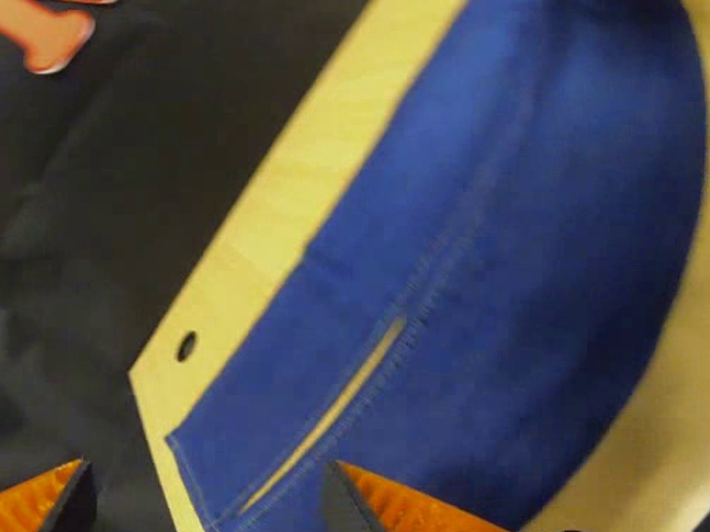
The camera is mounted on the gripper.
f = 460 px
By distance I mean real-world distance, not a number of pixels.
[request] Calculate the distance from point (x=407, y=281) to point (x=275, y=239). A rough figure will do. Say it as you would aloud.
[reply] three hundred fifteen millimetres
[request] How far does the camera sit from point (x=432, y=459)? A rough figure will do. Say it as you would aloud.
[reply] three hundred nineteen millimetres
[request] Need to know the nearer one: point (x=407, y=281) or point (x=545, y=210).
[reply] point (x=545, y=210)
[request] how far is point (x=59, y=309) from point (x=294, y=206) in real life
A rough figure will do. Say it as you would aloud.
[reply] five hundred four millimetres
[request] How far into the scene is point (x=294, y=206), counting from the camera? A rough figure will do. Say it as you would aloud.
[reply] seven hundred twenty-one millimetres
[request] dist point (x=192, y=194) to point (x=545, y=210)? A rough figure will do. Say it as you would aloud.
[reply] six hundred forty-seven millimetres
[request] Let me know the depth of point (x=59, y=309). A rough figure will do. Say it as you would aloud.
[reply] seven hundred twenty-three millimetres
